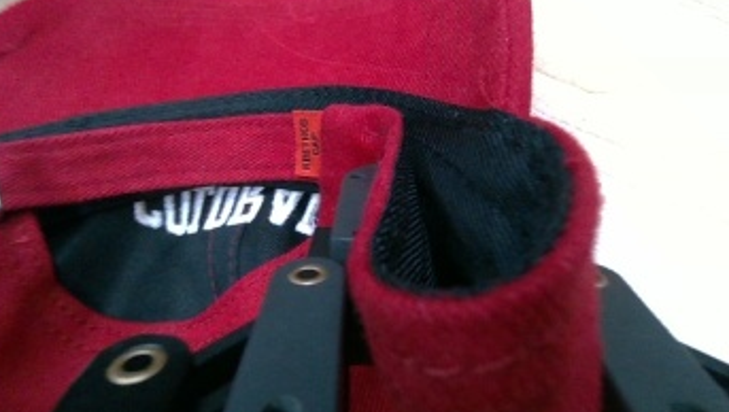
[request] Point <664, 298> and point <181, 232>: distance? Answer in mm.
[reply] 129 millimeters.
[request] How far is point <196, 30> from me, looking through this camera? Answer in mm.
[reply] 187 millimeters.
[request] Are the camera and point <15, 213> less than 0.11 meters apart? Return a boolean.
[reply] False
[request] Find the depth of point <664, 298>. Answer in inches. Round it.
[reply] 4 inches.
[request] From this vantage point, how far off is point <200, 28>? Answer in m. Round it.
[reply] 0.19 meters.
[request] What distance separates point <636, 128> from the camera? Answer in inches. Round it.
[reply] 5 inches.
